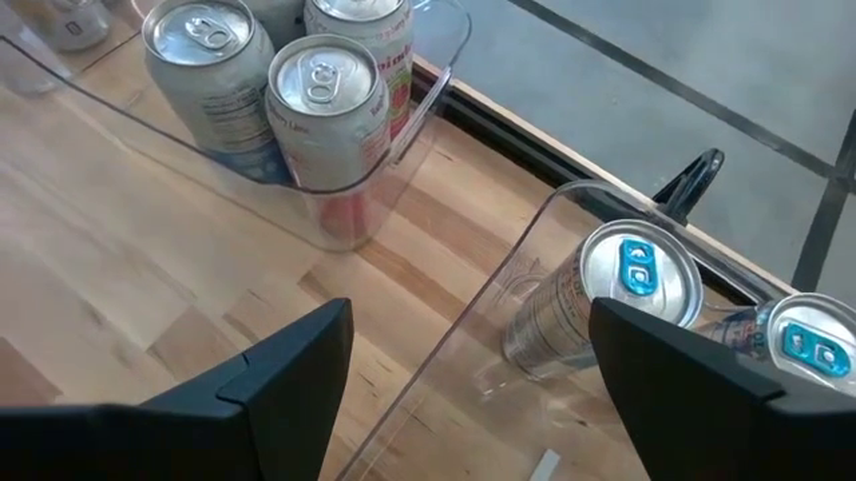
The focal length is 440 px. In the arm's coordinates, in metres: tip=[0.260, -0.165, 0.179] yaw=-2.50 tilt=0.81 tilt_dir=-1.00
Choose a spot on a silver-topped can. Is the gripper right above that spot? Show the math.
Silver-topped can: at (795, 333)
Spot straight below the gripper: (430, 396)
Error right in the picture ≈ 0.139 m
Error up in the picture ≈ 0.012 m
Picture right, in the arm's axes = (cos(yaw), sin(yaw)) = (cos(-2.50), sin(-2.50)) = (-0.801, -0.598)
Picture up, in the arm's axes = (-sin(yaw), cos(yaw)) = (0.598, -0.801)
Move = error right * picture right + error up * picture up = 0.139 * (-0.801, -0.598) + 0.012 * (0.598, -0.801) = (-0.104, -0.093) m
New position = tip + move = (0.260, -0.165) + (-0.104, -0.093) = (0.156, -0.258) m
Distance to move = sqrt((-0.104)^2 + (-0.093)^2) = 0.140 m
Lined up (within 0.02 m)? 0.140 >= 0.02, so no
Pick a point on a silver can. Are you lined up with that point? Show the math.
Silver can: at (70, 22)
Spot straight below the gripper: (430, 396)
Error right in the picture ≈ -0.293 m
Error up in the picture ≈ 0.273 m
Picture right, in the arm's axes = (cos(yaw), sin(yaw)) = (cos(-2.50), sin(-2.50)) = (-0.801, -0.598)
Picture up, in the arm's axes = (-sin(yaw), cos(yaw)) = (0.598, -0.801)
Move = error right * picture right + error up * picture up = -0.293 * (-0.801, -0.598) + 0.273 * (0.598, -0.801) = (0.398, -0.043) m
New position = tip + move = (0.260, -0.165) + (0.398, -0.043) = (0.658, -0.208) m
Distance to move = sqrt(0.398^2 + (-0.043)^2) = 0.400 m
Lined up (within 0.02 m)? 0.400 >= 0.02, so no
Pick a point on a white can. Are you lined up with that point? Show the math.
White can: at (284, 28)
Spot straight below the gripper: (430, 396)
Error right in the picture ≈ -0.099 m
Error up in the picture ≈ 0.197 m
Picture right, in the arm's axes = (cos(yaw), sin(yaw)) = (cos(-2.50), sin(-2.50)) = (-0.801, -0.598)
Picture up, in the arm's axes = (-sin(yaw), cos(yaw)) = (0.598, -0.801)
Move = error right * picture right + error up * picture up = -0.099 * (-0.801, -0.598) + 0.197 * (0.598, -0.801) = (0.197, -0.099) m
New position = tip + move = (0.260, -0.165) + (0.197, -0.099) = (0.457, -0.264) m
Distance to move = sqrt(0.197^2 + (-0.099)^2) = 0.220 m
Lined up (within 0.02 m)? 0.220 >= 0.02, so no
